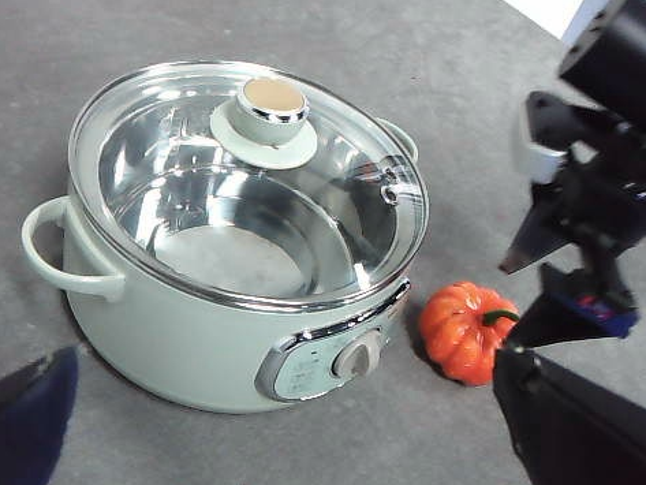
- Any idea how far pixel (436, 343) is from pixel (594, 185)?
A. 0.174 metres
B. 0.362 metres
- A.
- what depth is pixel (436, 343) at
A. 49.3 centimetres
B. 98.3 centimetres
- A.
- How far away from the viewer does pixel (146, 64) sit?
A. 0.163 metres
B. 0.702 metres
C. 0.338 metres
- B.
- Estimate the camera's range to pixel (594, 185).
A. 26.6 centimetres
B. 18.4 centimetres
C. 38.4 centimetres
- C.
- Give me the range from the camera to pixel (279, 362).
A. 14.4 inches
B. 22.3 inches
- A.
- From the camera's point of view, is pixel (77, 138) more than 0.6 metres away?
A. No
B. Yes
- A.
